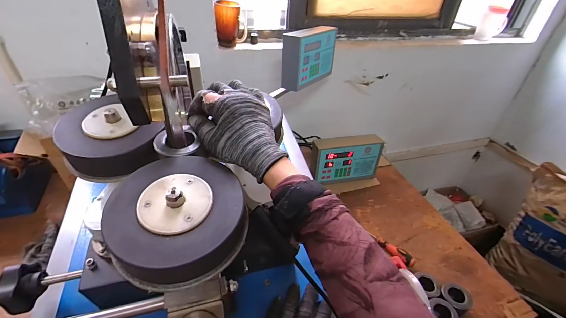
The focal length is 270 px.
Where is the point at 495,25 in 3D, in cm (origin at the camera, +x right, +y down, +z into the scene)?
(83.2, -52.3, 105.7)

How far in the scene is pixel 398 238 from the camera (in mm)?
761

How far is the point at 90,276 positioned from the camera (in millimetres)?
367

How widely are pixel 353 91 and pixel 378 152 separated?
33.7 centimetres

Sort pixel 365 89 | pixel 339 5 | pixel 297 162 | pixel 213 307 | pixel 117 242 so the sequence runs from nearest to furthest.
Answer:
pixel 117 242 < pixel 213 307 < pixel 297 162 < pixel 339 5 < pixel 365 89

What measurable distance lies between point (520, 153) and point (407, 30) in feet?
2.71

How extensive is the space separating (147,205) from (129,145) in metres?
0.10

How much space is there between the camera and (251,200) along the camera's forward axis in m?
0.41

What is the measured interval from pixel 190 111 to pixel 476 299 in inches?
29.18

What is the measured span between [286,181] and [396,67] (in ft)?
3.01

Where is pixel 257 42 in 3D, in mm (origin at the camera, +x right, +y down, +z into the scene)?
(-84, -388, 899)

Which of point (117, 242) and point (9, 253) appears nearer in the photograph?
point (117, 242)

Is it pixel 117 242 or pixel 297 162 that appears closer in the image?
pixel 117 242

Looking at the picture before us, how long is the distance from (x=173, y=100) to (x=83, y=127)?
0.419 feet

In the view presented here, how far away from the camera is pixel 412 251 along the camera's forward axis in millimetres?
736

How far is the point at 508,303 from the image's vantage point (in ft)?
2.01

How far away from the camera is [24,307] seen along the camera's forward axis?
355mm

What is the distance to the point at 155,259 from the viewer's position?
0.751 ft

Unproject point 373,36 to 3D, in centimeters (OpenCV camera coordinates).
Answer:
(33.8, -45.6, 100.1)

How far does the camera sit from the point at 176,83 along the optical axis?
296 mm

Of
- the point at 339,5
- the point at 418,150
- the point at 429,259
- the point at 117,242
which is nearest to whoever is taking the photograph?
the point at 117,242

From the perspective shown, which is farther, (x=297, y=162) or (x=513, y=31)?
(x=513, y=31)

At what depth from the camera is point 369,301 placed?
8.89 inches
